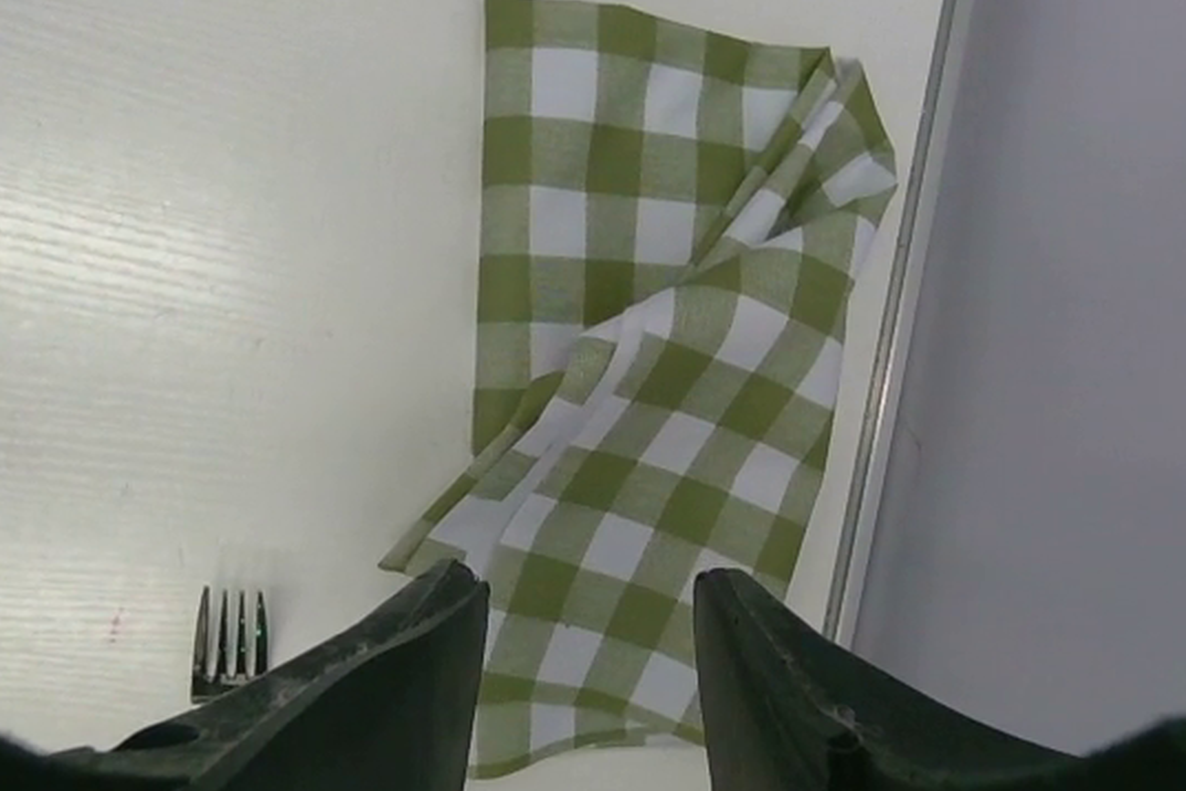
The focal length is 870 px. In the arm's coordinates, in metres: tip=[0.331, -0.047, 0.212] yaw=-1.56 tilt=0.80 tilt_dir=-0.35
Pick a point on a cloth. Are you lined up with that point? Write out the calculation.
Cloth: pixel (687, 182)
Spot straight below the gripper: (428, 460)
Offset right in the image: about 0.102 m
Offset up in the image: about 0.109 m
Image right, in the arm's axes = (cos(yaw), sin(yaw)) = (cos(-1.56), sin(-1.56)) = (0.011, -1.000)
Image up, in the arm's axes = (-sin(yaw), cos(yaw)) = (1.000, 0.011)
Move = offset right * image right + offset up * image up = 0.102 * (0.011, -1.000) + 0.109 * (1.000, 0.011) = (0.110, -0.101) m
Goal = tip + move = (0.331, -0.047) + (0.110, -0.101) = (0.441, -0.148) m
Distance to move = sqrt(0.110^2 + (-0.101)^2) = 0.149 m
Lined up (within 0.02 m)? 0.149 >= 0.02, so no
